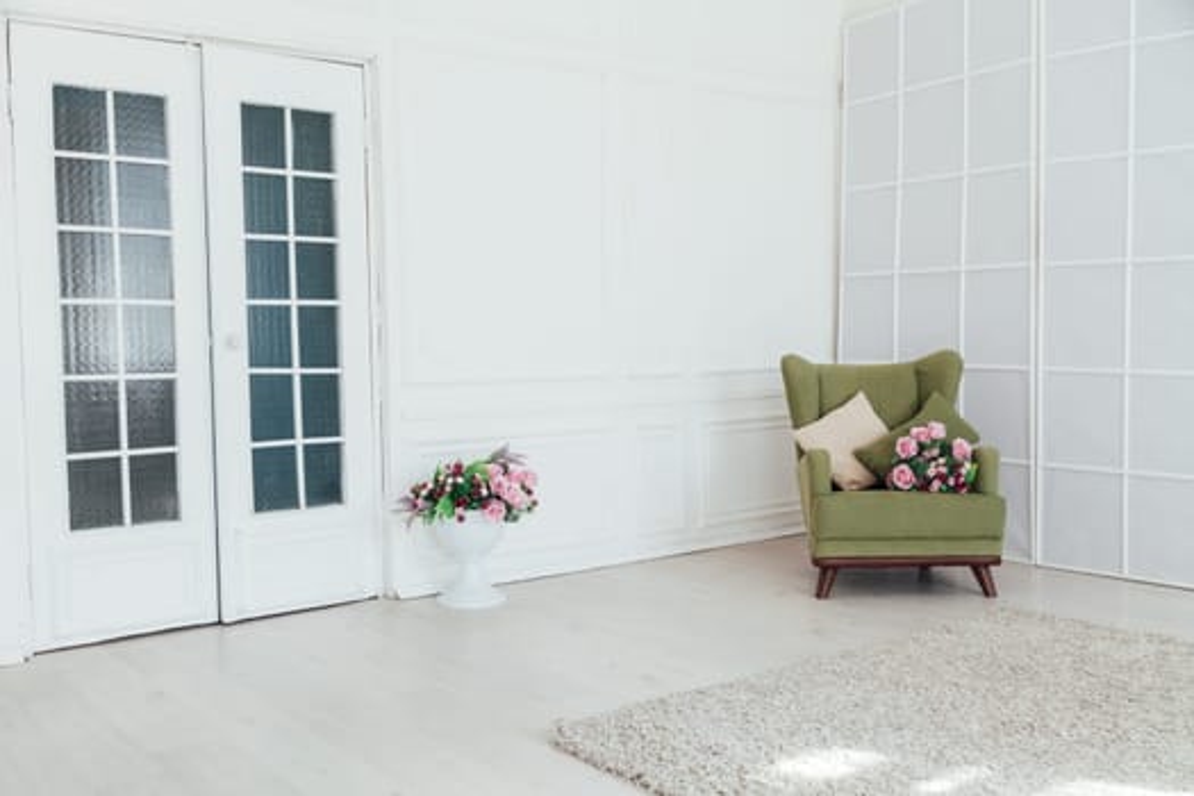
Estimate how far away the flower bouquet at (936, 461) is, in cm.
461.3
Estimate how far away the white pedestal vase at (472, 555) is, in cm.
450.4
